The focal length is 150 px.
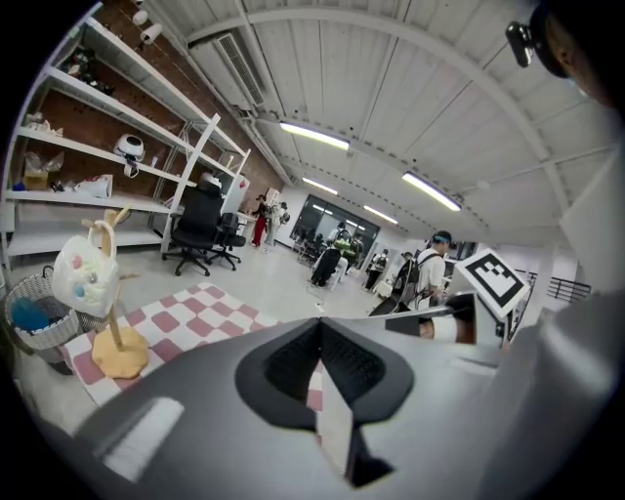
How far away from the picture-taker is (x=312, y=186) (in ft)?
16.889

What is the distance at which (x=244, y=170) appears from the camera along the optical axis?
3.317m

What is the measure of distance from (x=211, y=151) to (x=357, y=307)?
4321 mm

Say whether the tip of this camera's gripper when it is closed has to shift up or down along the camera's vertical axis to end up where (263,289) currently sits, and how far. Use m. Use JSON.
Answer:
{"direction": "down", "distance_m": 0.574}

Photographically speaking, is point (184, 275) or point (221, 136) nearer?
point (184, 275)

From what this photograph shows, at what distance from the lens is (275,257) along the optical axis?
4.037 metres

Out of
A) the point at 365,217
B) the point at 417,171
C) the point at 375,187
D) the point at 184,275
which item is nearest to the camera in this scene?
the point at 184,275

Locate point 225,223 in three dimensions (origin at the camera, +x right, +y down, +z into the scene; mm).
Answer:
(-1452, -401, 2127)

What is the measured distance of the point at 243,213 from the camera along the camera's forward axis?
162.18 inches

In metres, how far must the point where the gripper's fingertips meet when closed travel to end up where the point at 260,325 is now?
0.561

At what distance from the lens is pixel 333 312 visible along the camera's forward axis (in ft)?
7.767

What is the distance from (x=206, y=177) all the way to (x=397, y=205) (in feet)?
15.568

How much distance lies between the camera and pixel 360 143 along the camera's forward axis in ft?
7.181

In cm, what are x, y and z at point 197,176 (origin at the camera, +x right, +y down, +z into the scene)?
(-211.7, -129.4, 207.0)

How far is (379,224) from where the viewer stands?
5.062 meters

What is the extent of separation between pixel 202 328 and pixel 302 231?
494.2cm

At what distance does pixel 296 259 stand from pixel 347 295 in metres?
2.140

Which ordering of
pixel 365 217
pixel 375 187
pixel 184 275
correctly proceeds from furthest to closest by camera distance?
pixel 365 217, pixel 375 187, pixel 184 275

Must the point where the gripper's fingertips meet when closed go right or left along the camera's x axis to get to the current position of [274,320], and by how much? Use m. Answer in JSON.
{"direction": "left", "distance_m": 0.192}

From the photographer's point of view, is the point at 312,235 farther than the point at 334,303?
Yes

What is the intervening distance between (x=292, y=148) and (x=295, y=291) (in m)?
3.598

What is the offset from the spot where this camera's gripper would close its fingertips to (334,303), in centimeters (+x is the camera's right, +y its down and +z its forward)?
(36.0, 102.5, 264.4)

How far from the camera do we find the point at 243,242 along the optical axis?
228.7 cm

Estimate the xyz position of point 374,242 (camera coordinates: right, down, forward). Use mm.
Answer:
(2172, -200, 5206)

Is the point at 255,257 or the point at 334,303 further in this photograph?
the point at 255,257

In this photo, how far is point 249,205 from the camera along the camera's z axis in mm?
4303

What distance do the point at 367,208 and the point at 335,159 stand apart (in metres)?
2.057
